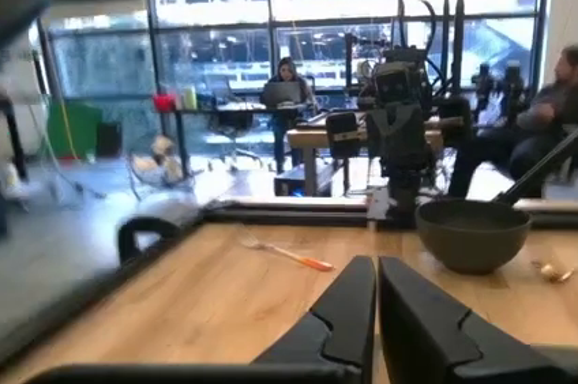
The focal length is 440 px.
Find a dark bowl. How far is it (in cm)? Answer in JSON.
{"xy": [472, 240], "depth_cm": 56.3}
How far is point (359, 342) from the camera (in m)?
0.06
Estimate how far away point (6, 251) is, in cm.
318.0
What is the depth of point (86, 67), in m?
4.69
